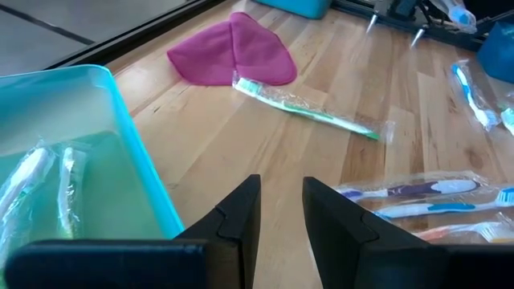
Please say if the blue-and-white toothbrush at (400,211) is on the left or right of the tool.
I'm going with right.

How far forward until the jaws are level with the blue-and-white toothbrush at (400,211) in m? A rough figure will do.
0.11 m from the fingertips.

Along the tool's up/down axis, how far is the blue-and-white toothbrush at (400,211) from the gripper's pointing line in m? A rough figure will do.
Shift 0.08 m down to line up.

